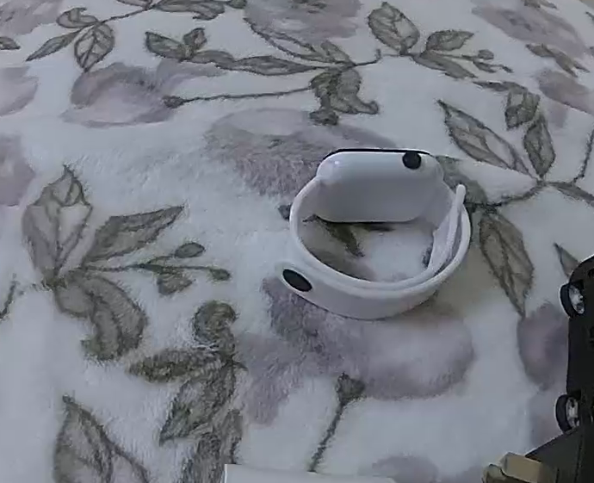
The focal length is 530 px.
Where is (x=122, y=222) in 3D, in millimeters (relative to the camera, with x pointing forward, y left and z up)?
(170, 57, 8)

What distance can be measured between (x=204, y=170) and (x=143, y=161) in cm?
2.3

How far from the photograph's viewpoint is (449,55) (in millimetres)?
246

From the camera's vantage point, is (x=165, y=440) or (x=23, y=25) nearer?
(x=165, y=440)

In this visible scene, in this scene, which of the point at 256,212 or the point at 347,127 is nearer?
the point at 256,212

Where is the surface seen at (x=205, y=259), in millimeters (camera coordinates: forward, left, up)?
(164, 29, -5)

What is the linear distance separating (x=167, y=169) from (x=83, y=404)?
8.7 cm

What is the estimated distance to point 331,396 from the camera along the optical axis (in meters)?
0.143

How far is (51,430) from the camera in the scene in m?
0.129

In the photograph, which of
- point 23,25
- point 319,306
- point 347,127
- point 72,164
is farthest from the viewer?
point 23,25

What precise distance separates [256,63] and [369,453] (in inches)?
6.66

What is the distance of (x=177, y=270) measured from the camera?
0.529ft

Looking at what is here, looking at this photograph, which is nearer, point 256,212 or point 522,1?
point 256,212

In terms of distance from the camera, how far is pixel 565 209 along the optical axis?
0.193 m

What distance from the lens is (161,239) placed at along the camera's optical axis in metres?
0.167

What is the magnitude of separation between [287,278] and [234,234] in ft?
0.086

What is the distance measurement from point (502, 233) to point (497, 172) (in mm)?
25

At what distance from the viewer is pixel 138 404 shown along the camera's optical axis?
0.136 meters

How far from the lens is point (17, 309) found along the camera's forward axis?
14.9 centimetres

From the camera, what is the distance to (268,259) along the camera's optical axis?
0.166m

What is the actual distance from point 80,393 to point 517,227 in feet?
0.520

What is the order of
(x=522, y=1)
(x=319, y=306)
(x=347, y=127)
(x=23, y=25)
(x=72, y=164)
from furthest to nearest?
1. (x=522, y=1)
2. (x=23, y=25)
3. (x=347, y=127)
4. (x=72, y=164)
5. (x=319, y=306)

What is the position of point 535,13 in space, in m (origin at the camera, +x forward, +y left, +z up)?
(0.294, -0.147, 0.155)
